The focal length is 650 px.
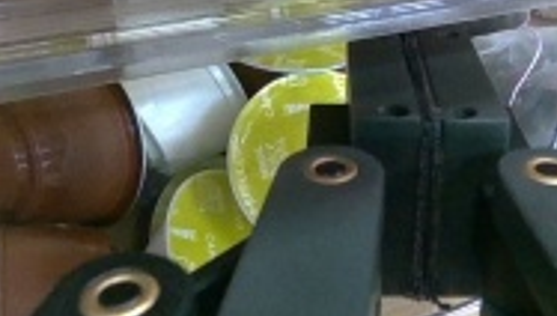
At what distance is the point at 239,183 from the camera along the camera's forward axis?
0.559ft

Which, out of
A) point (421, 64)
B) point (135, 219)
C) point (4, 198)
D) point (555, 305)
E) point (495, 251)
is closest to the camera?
point (555, 305)

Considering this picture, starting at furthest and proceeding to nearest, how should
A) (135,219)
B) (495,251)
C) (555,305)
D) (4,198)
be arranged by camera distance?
(135,219), (4,198), (495,251), (555,305)

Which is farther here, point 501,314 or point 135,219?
point 135,219

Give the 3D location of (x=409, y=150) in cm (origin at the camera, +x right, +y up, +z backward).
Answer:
(1.8, 0.1, -8.6)

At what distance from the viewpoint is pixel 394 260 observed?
9.0cm

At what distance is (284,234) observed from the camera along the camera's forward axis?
69 mm

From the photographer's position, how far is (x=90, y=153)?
179 millimetres

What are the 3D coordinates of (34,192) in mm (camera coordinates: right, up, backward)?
(-61, -8, -175)

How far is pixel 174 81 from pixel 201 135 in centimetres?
1.8

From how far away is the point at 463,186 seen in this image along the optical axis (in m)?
0.086

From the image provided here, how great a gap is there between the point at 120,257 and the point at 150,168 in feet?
0.409

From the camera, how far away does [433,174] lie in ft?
0.283

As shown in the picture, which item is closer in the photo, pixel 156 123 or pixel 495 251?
pixel 495 251

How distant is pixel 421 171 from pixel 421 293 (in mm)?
17

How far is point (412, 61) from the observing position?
102 millimetres

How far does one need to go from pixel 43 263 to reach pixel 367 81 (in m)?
0.100

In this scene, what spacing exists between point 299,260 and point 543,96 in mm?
185

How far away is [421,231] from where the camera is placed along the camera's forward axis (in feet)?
0.292

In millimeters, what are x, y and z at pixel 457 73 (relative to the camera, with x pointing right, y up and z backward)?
(28, 13, -98)

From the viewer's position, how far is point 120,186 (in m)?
0.186

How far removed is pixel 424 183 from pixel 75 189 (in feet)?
0.386

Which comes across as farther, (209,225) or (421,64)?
(209,225)
